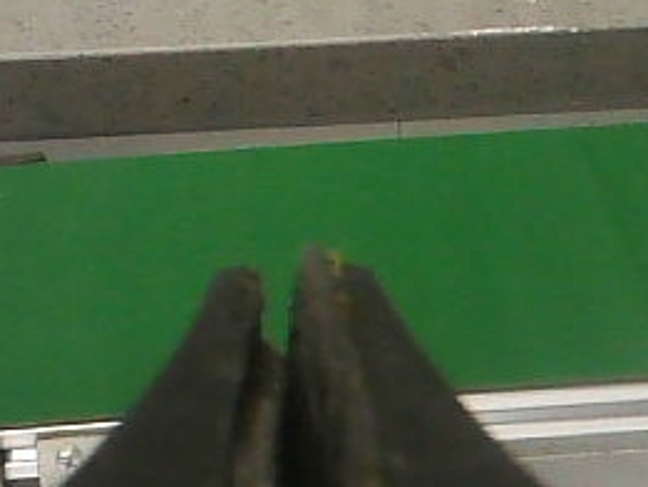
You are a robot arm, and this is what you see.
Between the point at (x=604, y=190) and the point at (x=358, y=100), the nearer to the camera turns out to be the point at (x=604, y=190).
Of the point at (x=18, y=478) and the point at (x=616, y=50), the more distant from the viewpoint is the point at (x=616, y=50).
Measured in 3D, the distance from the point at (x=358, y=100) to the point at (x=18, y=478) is 0.237 meters.
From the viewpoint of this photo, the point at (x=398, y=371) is 0.097 meters away.
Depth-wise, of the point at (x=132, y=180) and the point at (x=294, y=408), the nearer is the point at (x=294, y=408).
